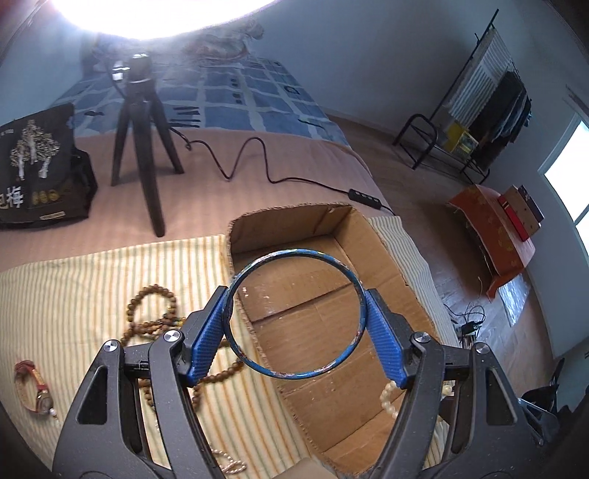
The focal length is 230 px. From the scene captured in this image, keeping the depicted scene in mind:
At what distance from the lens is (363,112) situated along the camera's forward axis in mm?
1655

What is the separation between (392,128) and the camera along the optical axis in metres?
1.847

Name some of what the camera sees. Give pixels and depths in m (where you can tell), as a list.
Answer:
- thin blue metal bangle (294, 375)
- open brown cardboard box (394, 265): 0.246 m
- black tripod (141, 147): 0.181 m
- long brown wooden bead necklace (152, 294)
- red-strapped wristwatch (37, 390)
- yellow striped cloth (92, 287)

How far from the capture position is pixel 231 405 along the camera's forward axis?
0.156 meters

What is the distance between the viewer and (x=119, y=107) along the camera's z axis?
1.204 ft

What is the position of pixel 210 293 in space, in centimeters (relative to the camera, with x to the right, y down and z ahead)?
(-8.7, 6.3, 21.6)

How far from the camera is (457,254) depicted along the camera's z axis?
1.068 m

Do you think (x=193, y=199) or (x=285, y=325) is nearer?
(x=285, y=325)

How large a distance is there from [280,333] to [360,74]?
1.792 meters

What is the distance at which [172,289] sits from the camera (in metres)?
0.203

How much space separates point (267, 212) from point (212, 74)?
0.753 meters

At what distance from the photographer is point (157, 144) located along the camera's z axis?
1.065 feet

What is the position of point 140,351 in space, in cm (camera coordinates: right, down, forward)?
(-6.0, 4.6, 6.4)

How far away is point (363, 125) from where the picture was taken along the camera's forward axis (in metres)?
1.746

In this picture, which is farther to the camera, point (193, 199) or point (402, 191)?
point (402, 191)

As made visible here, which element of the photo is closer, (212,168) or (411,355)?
(411,355)

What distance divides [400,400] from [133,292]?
319 millimetres

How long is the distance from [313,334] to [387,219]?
26.0 centimetres
